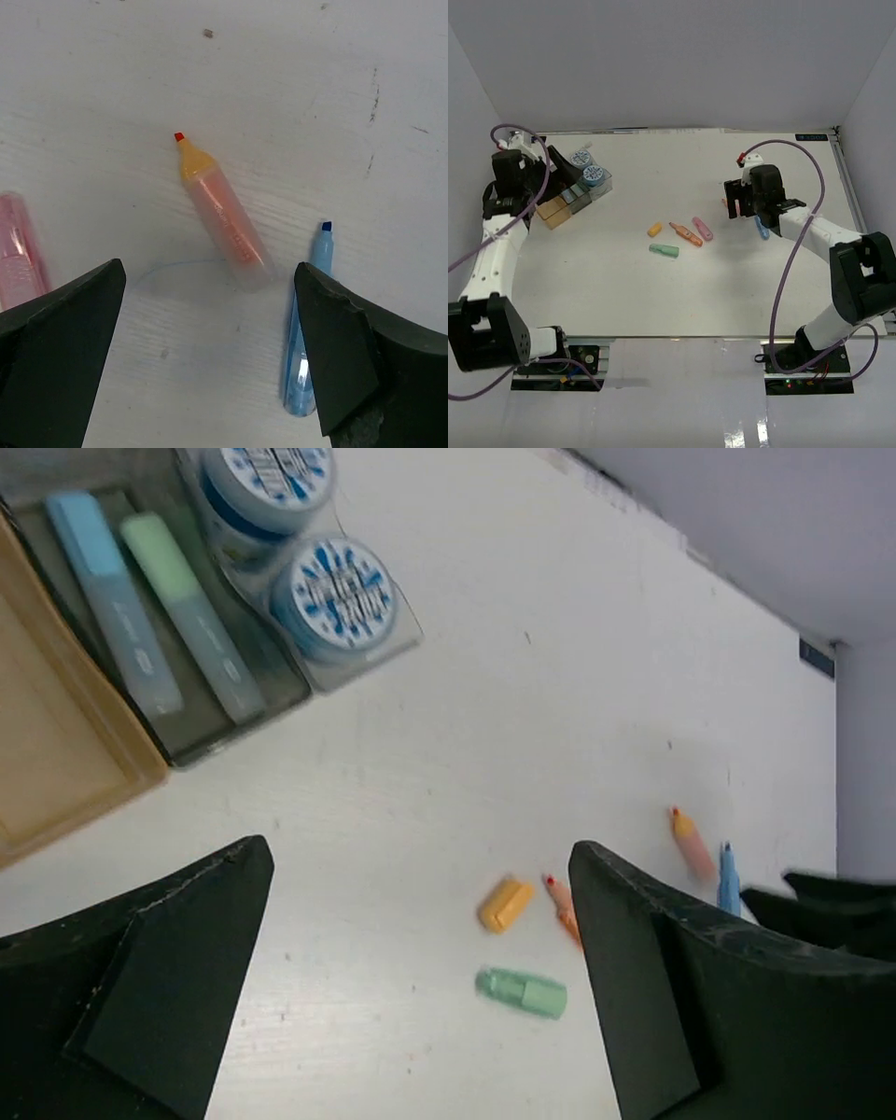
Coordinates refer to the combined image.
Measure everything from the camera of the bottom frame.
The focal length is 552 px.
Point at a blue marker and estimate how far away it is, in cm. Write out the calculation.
Position in the image: (117, 594)
Edge pixels: (93, 612), (138, 593)
Apparent size = √((138 − 93)² + (612 − 593)²) = 49 px
Real size ≈ 2.4 cm
Distance = focal length × real size ÷ apparent size = 552 × 2.4 ÷ 49 = 27.0 cm
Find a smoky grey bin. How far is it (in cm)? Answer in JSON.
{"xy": [226, 736], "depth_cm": 27.0}
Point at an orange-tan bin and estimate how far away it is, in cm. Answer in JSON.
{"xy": [56, 749], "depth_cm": 27.6}
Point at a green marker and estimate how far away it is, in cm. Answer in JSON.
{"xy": [189, 616], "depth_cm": 29.8}
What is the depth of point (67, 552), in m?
0.27
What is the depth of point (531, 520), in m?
0.47
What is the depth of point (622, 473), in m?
0.55
